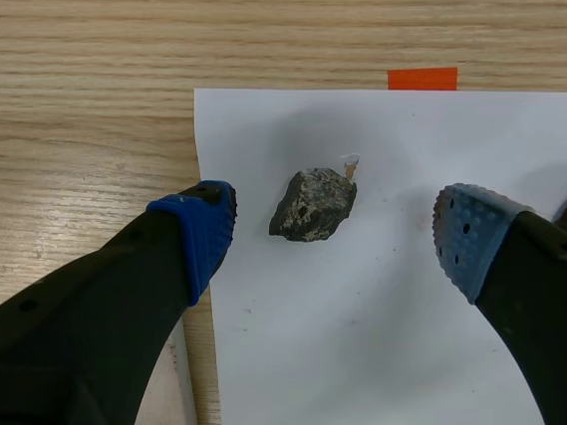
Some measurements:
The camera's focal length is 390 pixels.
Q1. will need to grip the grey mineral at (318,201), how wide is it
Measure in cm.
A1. approximately 2 cm

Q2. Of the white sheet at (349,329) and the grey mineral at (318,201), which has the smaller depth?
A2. the grey mineral

